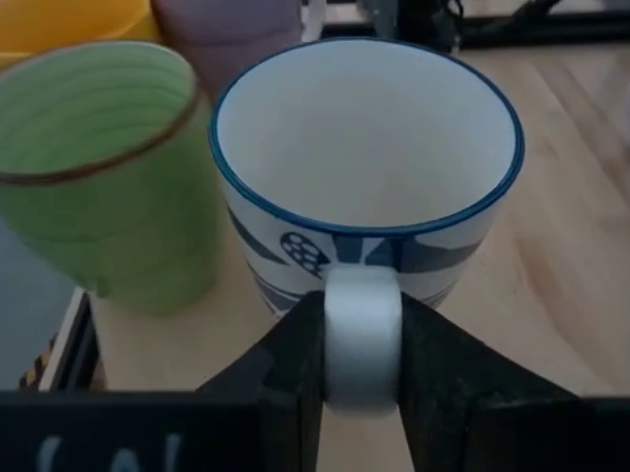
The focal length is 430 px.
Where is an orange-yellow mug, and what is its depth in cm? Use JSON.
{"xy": [13, 28], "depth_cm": 21.5}
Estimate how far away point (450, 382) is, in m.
0.065
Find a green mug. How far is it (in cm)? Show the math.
Location: (78, 151)
Endpoints: (75, 46), (87, 289)
Span in the image = sqrt((87 - 75)**2 + (289 - 46)**2) = 243 px
Actual span ~ 10.0 cm
Distance from the camera = focal length * actual span / span in the image = 430 * 10.0 / 243 = 17.7 cm
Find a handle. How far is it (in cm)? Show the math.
Location: (364, 308)
Endpoints: (362, 266), (362, 412)
Span in the image = 412 - 266 = 146 px
Actual span ~ 3.3 cm
Distance from the camera = focal length * actual span / span in the image = 430 * 3.3 / 146 = 9.7 cm
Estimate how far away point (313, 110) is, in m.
0.150
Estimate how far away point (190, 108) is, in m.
0.144
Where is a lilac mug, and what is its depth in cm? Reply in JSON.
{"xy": [223, 33], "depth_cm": 22.1}
